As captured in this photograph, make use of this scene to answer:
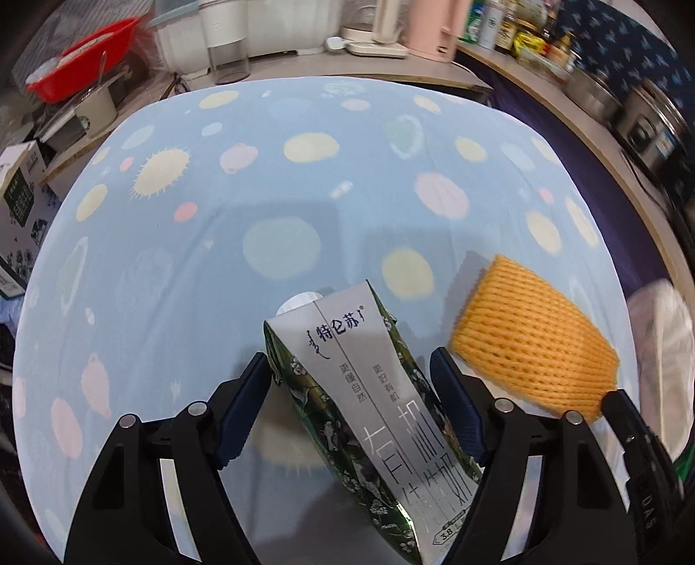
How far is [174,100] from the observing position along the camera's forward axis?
257 mm

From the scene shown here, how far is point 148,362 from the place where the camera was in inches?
4.76

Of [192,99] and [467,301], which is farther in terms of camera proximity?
[192,99]

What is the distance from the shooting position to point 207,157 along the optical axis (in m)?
0.20

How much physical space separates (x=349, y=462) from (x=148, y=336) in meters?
0.14

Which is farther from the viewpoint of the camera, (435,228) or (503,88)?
(503,88)

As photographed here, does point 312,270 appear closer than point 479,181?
Yes

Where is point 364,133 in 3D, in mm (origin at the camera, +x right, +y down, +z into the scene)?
(15, -137, 219)

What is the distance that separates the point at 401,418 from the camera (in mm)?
86

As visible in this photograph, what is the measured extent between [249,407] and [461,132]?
0.30 m

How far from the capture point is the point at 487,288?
13.2cm

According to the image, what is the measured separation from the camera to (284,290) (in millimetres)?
149

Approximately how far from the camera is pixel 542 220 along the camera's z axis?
7.87 inches

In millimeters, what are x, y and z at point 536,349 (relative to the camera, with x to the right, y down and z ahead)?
(94, 34, 106)

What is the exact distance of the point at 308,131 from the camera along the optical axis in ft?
0.71

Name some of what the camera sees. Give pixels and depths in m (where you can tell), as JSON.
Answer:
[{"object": "spotted blue tablecloth", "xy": [261, 196], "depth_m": 0.179}, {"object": "cardboard box", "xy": [18, 209]}, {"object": "red basin", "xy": [83, 57]}, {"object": "orange foam net", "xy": [534, 343]}]

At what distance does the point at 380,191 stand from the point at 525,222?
0.440 ft

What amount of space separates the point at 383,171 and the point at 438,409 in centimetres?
17.5
